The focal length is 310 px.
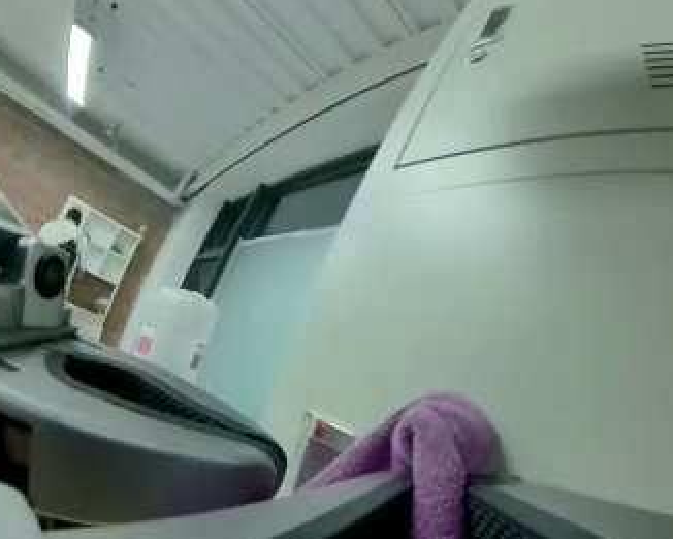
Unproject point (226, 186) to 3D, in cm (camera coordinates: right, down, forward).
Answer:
(-115.3, -84.9, 334.2)

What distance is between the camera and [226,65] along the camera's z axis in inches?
84.81

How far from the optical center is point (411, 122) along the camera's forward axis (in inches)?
9.94

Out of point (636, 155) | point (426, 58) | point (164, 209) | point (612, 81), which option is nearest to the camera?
point (636, 155)

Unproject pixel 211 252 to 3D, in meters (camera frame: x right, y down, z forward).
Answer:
(-1.193, -0.169, 3.092)

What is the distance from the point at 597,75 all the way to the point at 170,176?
4.602 meters

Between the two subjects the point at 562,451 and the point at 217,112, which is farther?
the point at 217,112

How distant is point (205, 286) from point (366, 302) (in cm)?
305.3

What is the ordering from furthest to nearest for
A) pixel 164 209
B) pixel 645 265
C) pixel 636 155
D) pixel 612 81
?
pixel 164 209 → pixel 612 81 → pixel 636 155 → pixel 645 265

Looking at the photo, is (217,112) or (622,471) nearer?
(622,471)

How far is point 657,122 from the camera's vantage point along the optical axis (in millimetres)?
96

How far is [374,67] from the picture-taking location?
1.629 meters

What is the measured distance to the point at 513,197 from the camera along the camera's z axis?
0.455ft

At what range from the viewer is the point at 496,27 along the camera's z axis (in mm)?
259

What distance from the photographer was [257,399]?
1.607m

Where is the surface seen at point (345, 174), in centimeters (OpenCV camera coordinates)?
(4.8, -65.3, 218.4)

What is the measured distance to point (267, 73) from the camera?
2.104m

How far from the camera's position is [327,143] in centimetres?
212.5

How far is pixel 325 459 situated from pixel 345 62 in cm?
213.1

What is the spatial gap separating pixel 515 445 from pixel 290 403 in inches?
5.29

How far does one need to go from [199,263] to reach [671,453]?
362.0cm

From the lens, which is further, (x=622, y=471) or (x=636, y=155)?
(x=636, y=155)

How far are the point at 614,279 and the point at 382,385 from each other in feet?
0.364
